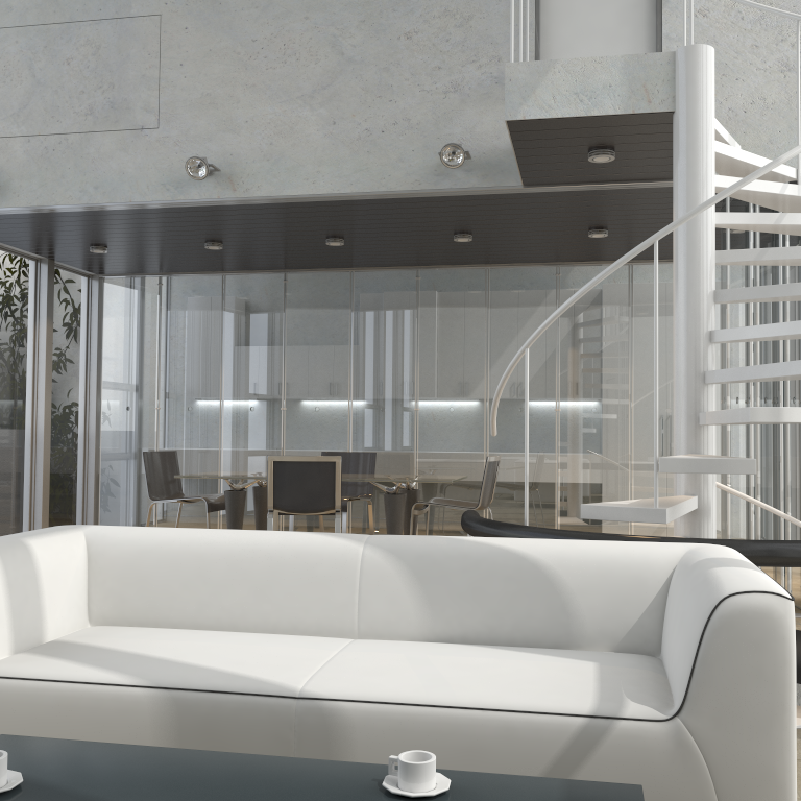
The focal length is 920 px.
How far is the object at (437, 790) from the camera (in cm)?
180.5
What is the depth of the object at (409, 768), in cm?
181.2
